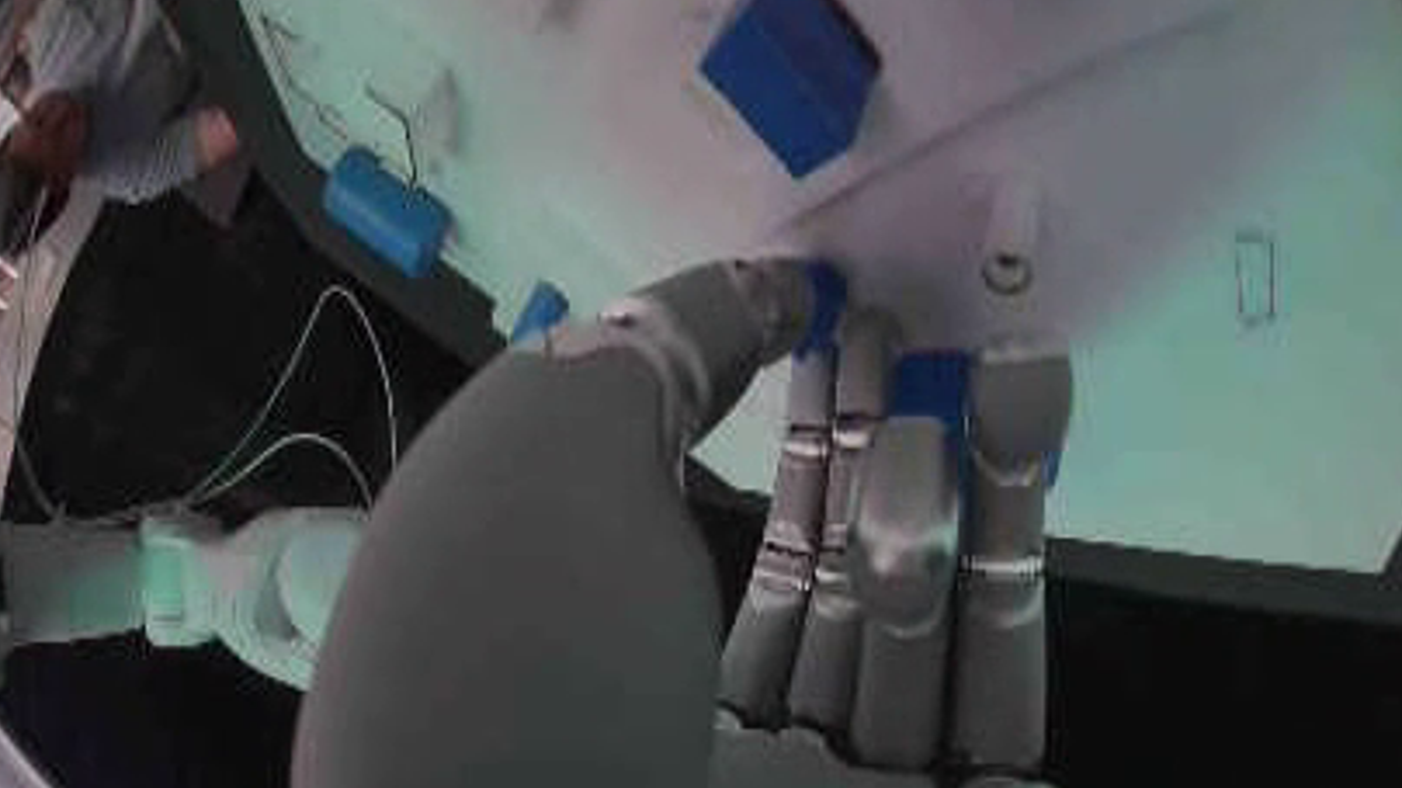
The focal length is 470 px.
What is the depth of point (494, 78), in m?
0.112
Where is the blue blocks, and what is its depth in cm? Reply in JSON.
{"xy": [792, 60], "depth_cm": 5.2}
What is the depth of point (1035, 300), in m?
0.087
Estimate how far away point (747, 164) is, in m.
0.099
